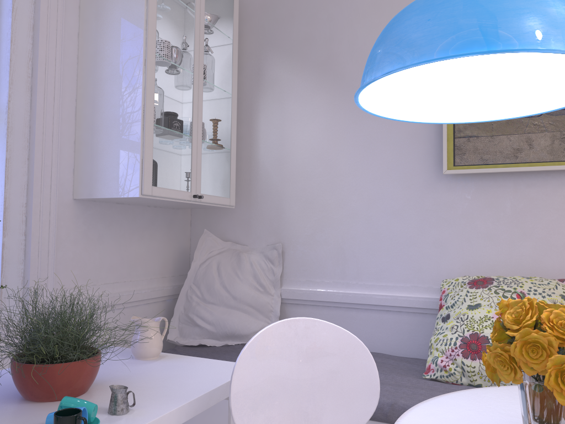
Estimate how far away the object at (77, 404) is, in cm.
114.1
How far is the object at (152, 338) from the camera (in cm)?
183.1
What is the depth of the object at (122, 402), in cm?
126.2
